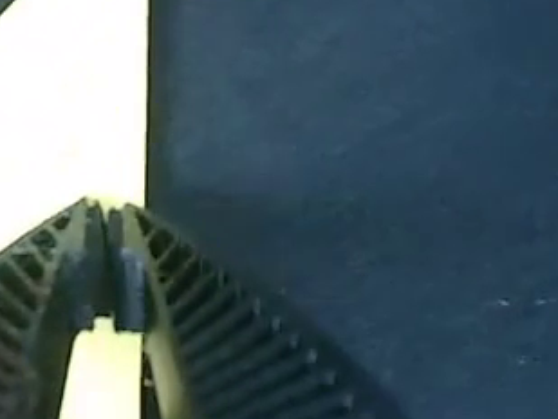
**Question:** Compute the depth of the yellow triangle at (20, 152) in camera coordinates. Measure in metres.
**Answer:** 0.123 m

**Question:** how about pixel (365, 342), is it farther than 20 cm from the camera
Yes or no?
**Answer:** No

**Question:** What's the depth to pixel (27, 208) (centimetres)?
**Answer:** 12.7 cm

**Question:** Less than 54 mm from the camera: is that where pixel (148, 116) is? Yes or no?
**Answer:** No

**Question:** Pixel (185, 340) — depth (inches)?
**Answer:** 4.0 in

